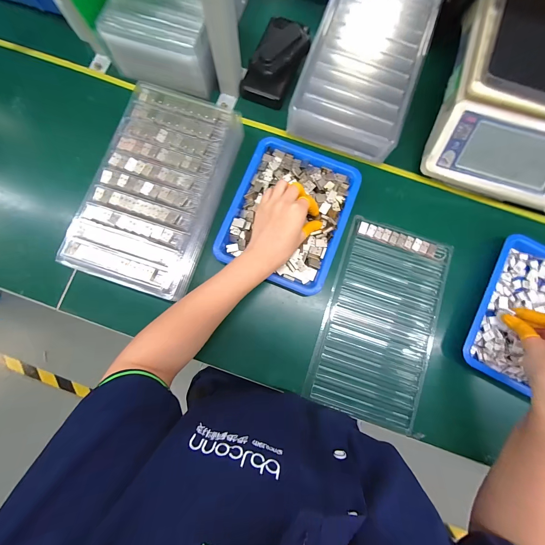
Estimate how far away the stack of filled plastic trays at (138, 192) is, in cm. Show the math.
Edge pixels: (188, 96), (117, 284)
Real size ≈ 29.9 cm
Size in pixels = √((188 - 117)² + (284 - 96)²) = 201 px
Focal length ≈ 260 px
Distance = focal length · real size / size in pixels = 260 · 29.9 / 201 = 38.7 cm
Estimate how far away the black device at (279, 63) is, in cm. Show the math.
Edge pixels: (295, 21), (255, 102)
Real size ≈ 15.3 cm
Size in pixels = √((295 - 255)² + (102 - 21)²) = 90 px
Distance = focal length · real size / size in pixels = 260 · 15.3 / 90 = 44.2 cm
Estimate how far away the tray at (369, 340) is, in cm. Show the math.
Edge pixels: (407, 232), (355, 418)
Real size ≈ 29.6 cm
Size in pixels = √((407 - 355)² + (418 - 232)²) = 193 px
Distance = focal length · real size / size in pixels = 260 · 29.6 / 193 = 39.9 cm
